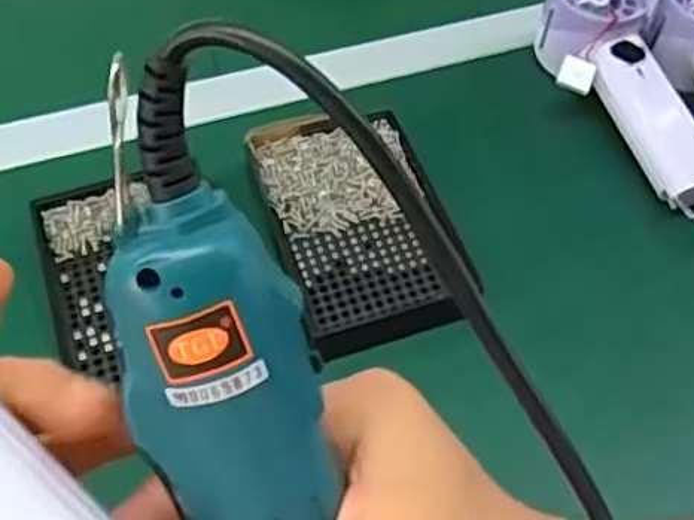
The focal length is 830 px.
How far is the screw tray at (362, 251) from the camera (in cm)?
44.4
